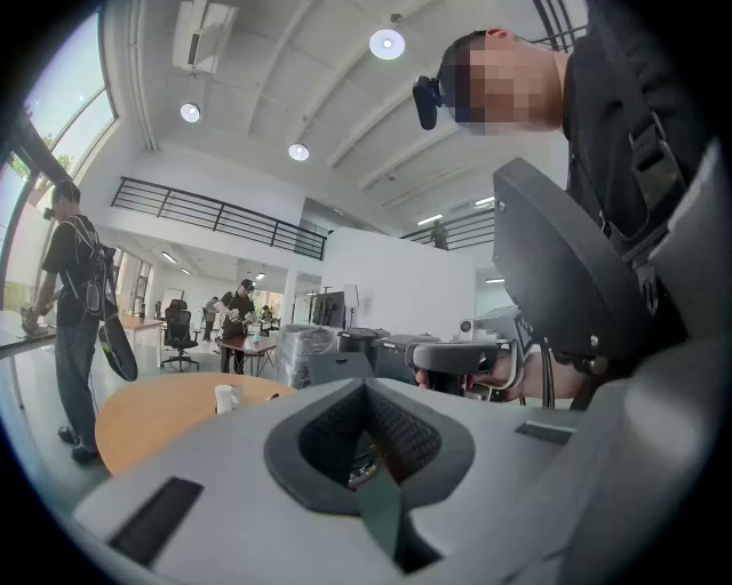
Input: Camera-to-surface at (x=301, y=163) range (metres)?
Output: approximately 6.1 metres
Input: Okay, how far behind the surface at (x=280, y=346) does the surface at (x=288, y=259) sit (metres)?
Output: approximately 3.6 metres
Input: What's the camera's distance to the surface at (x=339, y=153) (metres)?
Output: approximately 5.8 metres
